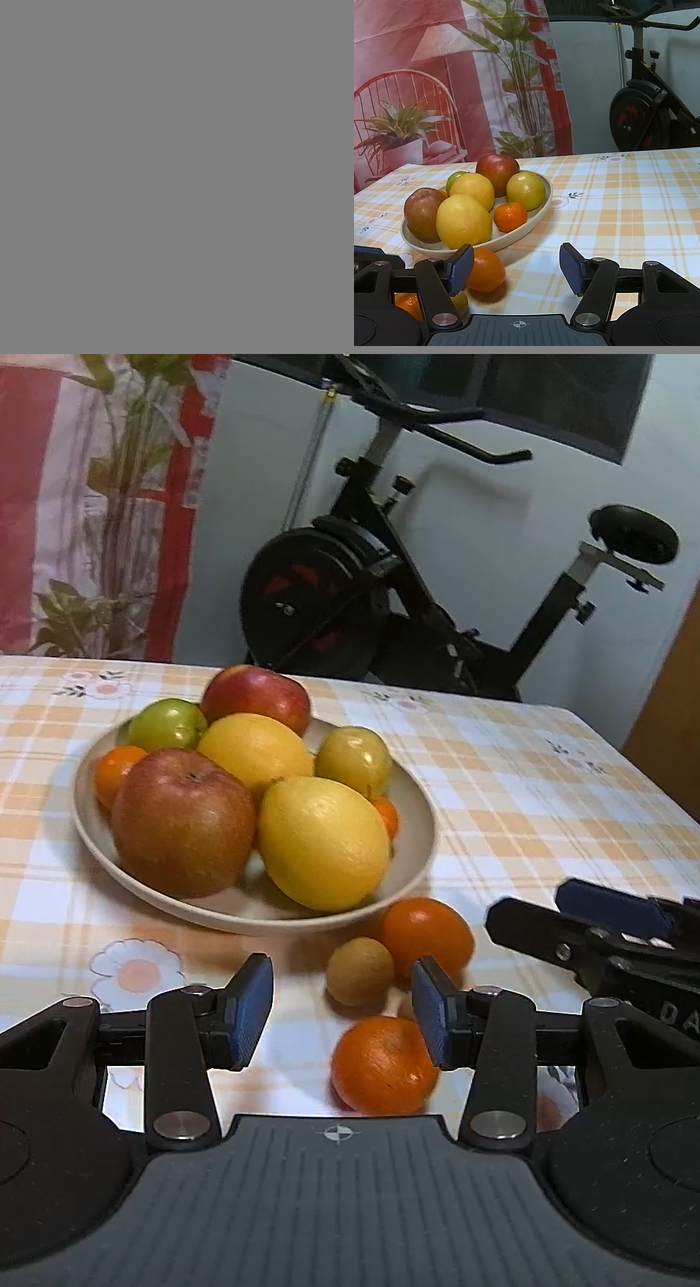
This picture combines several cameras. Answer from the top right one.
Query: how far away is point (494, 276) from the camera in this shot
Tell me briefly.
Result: It's roughly 0.176 m from the lens.
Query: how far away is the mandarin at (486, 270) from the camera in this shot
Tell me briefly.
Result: It's roughly 0.176 m from the lens.
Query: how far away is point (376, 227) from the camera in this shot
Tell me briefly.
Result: It's roughly 0.339 m from the lens.
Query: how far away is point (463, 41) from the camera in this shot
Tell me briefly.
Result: It's roughly 0.759 m from the lens.
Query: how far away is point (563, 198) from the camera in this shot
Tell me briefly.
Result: It's roughly 0.313 m from the lens.
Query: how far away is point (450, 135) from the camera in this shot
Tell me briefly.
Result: It's roughly 0.819 m from the lens.
